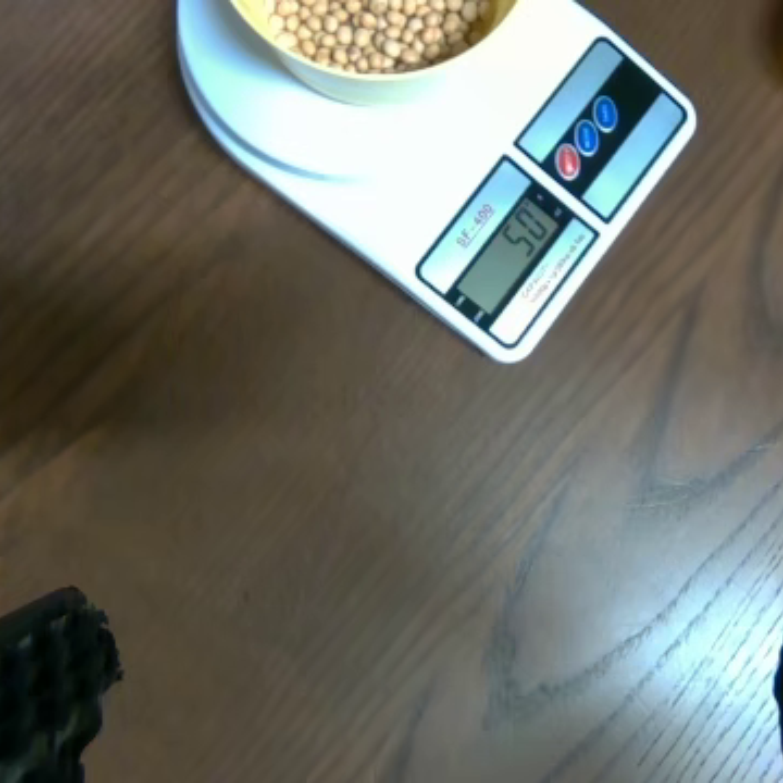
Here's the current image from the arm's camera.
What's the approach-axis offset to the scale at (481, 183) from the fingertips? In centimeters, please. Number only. 24.5
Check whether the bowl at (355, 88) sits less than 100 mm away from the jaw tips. no
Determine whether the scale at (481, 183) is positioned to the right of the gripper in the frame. yes
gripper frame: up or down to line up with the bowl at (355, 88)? up
